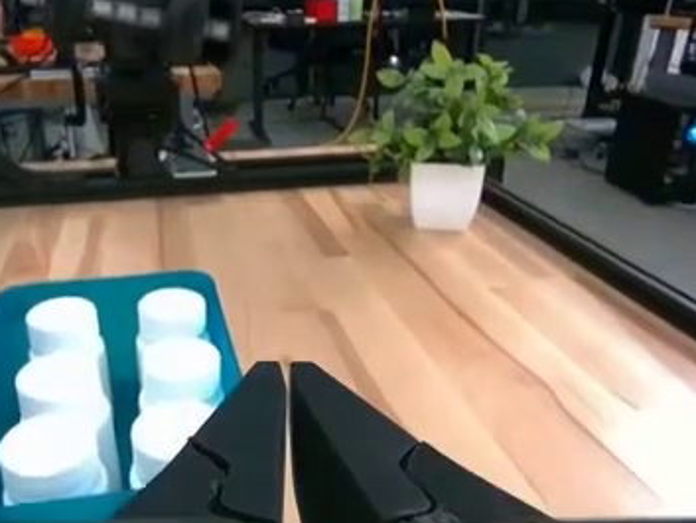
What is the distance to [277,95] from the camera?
3.819 metres

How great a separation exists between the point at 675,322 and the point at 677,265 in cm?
252.0

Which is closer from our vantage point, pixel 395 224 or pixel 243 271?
pixel 243 271

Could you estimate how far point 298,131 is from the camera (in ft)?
12.070

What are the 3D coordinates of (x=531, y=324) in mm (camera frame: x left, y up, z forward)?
(-126, -45, 479)

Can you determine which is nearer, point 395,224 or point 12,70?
point 395,224

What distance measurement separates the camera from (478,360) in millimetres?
430

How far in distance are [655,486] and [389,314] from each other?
20.0cm

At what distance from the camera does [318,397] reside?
89mm

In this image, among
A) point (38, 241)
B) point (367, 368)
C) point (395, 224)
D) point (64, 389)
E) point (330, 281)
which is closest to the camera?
point (64, 389)

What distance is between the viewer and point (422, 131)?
0.587 m

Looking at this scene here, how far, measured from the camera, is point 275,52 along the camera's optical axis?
12.227ft

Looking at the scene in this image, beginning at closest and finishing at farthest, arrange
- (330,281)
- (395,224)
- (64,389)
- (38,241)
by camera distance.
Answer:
(64,389), (330,281), (38,241), (395,224)

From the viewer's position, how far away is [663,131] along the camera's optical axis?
3362mm

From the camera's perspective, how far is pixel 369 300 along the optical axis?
1.632 feet

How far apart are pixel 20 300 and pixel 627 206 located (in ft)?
11.244

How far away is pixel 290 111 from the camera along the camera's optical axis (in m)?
3.886

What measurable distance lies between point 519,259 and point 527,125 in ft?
0.388

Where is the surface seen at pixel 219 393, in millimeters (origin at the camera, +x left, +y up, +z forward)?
(56, -58, 275)

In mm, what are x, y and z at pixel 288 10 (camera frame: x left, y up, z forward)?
(340, 1396, 3629)

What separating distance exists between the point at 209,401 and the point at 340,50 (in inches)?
147.57

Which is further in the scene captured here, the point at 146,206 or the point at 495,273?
the point at 146,206

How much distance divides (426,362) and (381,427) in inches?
13.73
